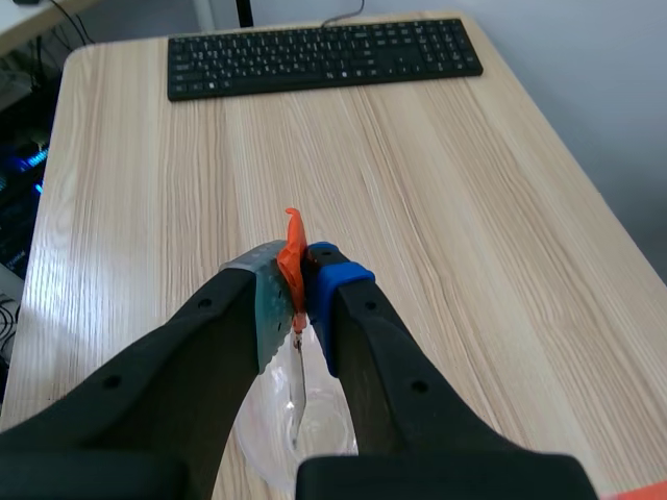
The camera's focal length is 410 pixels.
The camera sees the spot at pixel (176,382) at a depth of 0.071 m.
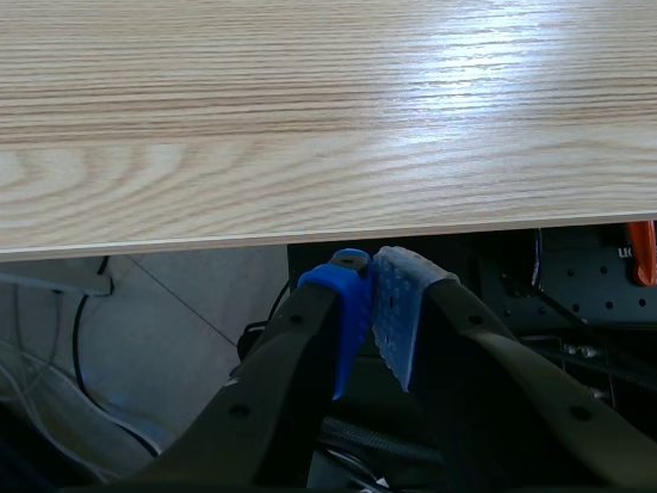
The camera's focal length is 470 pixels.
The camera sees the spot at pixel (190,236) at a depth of 0.158 m.
